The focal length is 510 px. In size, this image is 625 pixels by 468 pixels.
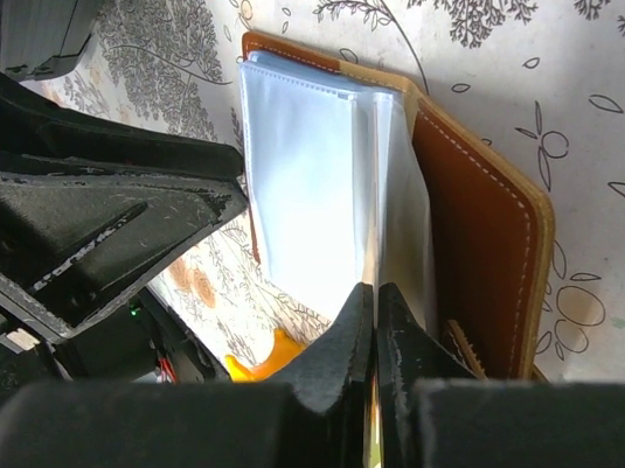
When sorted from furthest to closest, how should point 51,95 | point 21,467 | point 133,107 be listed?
point 51,95, point 133,107, point 21,467

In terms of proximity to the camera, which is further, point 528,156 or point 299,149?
point 299,149

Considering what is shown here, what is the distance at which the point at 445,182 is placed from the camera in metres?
0.134

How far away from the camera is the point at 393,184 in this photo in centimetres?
13.8

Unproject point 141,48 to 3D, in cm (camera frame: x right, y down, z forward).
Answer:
(-9.1, -10.0, 28.5)

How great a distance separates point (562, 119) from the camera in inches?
4.25

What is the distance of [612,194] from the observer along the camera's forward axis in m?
0.104

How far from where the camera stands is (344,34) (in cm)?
15.6

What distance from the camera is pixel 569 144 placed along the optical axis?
10.8 centimetres

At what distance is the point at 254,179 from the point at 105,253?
2.43 inches

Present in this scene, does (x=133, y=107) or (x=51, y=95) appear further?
(x=51, y=95)

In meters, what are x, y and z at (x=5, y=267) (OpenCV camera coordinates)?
(-0.104, 0.012, 0.187)

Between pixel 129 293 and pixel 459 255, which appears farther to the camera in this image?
pixel 129 293

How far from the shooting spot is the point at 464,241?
0.441 ft

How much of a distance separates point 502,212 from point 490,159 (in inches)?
0.55

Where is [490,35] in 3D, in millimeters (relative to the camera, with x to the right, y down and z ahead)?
(42, -48, 116)

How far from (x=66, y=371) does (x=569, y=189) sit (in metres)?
0.400

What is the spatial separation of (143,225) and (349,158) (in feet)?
0.288

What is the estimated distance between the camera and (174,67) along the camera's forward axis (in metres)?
0.261

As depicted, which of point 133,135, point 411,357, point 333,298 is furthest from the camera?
point 133,135

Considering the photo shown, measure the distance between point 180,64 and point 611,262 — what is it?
21.6cm

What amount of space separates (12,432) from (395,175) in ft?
0.377

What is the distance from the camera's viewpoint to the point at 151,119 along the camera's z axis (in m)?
0.312
